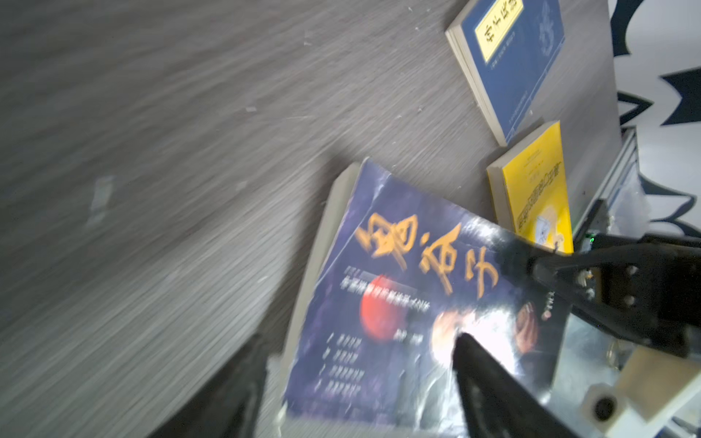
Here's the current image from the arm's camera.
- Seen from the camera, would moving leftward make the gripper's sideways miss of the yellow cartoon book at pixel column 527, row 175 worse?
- yes
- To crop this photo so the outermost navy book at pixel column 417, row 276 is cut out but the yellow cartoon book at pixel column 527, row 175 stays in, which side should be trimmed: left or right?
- left
